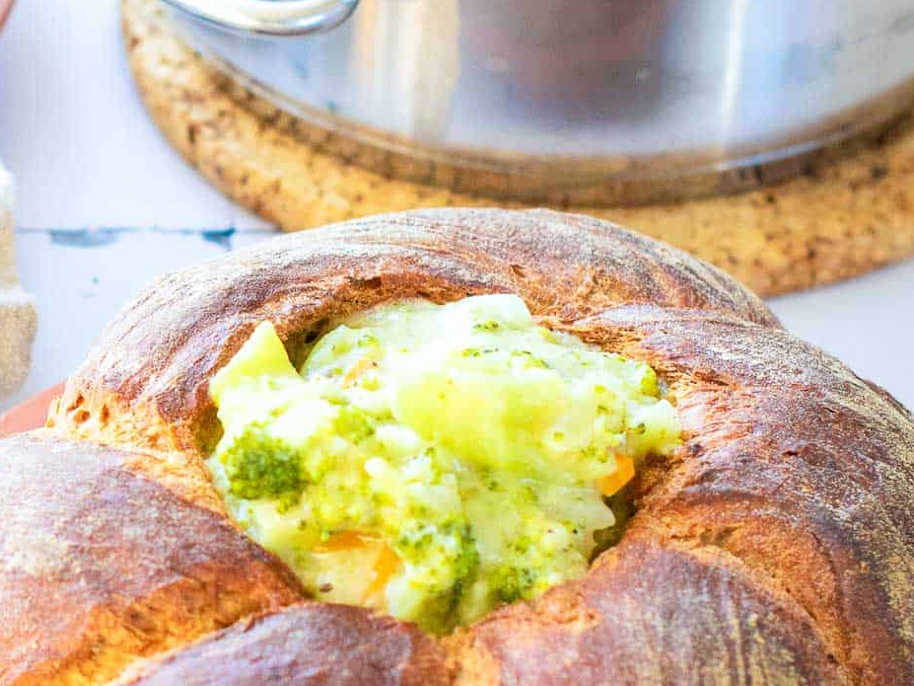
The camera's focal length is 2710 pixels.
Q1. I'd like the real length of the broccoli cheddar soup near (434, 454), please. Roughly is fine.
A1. 0.08 m

